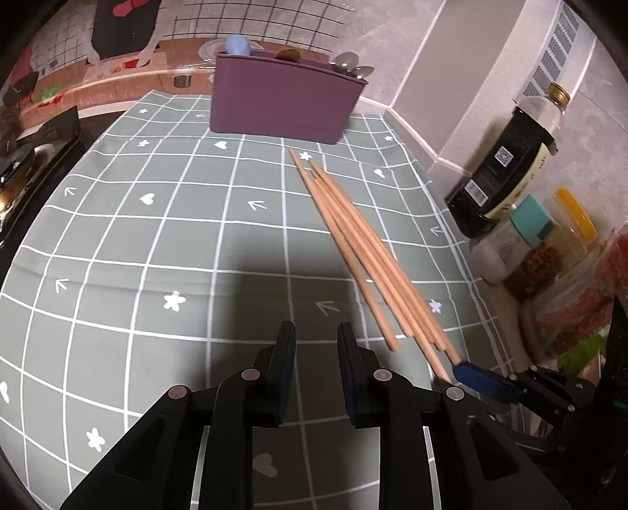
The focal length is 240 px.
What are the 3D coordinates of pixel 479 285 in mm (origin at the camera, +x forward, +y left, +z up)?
(216, -176, -22)

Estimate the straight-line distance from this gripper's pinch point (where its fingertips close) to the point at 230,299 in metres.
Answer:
0.055

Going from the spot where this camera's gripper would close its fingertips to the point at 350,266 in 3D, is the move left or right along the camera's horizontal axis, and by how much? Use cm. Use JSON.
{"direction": "right", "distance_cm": 2.7}

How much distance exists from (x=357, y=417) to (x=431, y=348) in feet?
0.385

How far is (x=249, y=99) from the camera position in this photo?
226mm

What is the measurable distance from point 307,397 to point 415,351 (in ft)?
0.288

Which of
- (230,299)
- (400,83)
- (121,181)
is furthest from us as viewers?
(400,83)

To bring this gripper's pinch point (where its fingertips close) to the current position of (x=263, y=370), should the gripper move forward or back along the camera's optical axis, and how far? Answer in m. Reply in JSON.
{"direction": "back", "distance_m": 0.047}

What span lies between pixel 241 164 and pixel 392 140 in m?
0.252

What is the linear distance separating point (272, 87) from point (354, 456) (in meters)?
0.343

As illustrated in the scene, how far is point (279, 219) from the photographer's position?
19.6cm

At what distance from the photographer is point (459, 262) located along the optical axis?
0.762 ft

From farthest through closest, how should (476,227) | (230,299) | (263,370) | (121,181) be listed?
(476,227) > (121,181) > (230,299) > (263,370)

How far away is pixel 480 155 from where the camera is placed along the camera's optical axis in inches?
10.72

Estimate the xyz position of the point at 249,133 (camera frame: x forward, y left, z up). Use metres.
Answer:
(0.268, 0.085, 0.168)

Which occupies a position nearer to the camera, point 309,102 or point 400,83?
point 309,102

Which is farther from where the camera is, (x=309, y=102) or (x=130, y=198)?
(x=309, y=102)

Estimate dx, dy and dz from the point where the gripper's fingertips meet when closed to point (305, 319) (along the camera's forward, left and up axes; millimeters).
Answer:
(19, 6, 0)

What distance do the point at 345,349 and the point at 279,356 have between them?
2.9 centimetres

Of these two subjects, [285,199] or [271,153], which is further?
[271,153]

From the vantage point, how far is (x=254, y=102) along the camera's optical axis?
0.232m

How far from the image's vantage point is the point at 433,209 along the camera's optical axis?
26.9cm

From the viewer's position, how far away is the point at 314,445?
0.344 feet

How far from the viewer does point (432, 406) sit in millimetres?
65

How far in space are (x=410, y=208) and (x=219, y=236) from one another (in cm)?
22.0

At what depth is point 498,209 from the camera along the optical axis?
0.243 meters

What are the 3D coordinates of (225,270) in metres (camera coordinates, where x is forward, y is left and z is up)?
(0.152, 0.059, -0.004)
